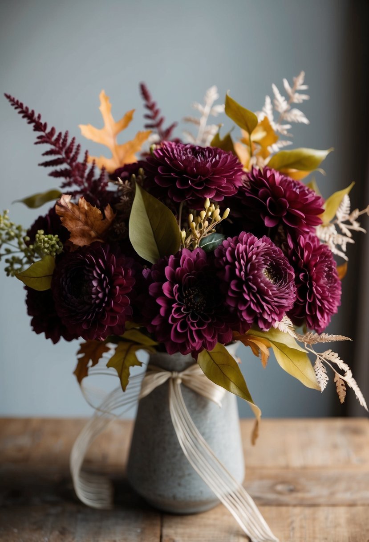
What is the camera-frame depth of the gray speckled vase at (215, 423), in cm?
64.3
